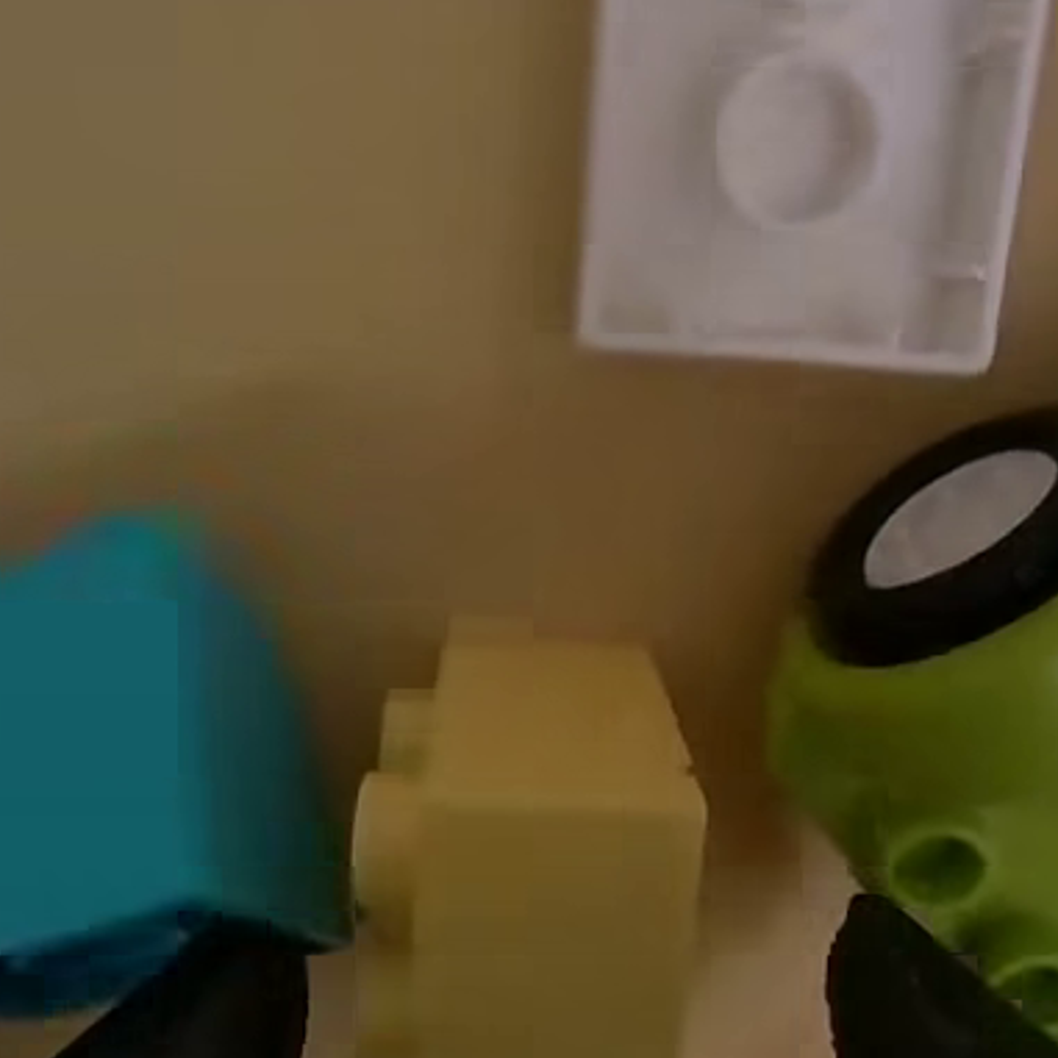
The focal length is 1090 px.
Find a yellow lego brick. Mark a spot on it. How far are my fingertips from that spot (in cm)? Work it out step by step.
Where the fingertips would meet: pixel (562, 959), depth ≈ 9.5 cm
Yellow lego brick: pixel (529, 859), depth ≈ 7.2 cm
Ahead = object depth − fingertip depth = 7.2 − 9.5 = -2.3 cm
Right of the fingertips ≈ -0.2 cm
Down from the fingertips ≈ -1.5 cm
Total distance = √(ahead² + right² + down²) = √((-2.3)² + (-0.2)² + (-1.5)²) = 2.8 cm
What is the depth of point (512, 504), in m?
0.10
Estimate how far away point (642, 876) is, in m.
0.07
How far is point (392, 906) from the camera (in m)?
0.07
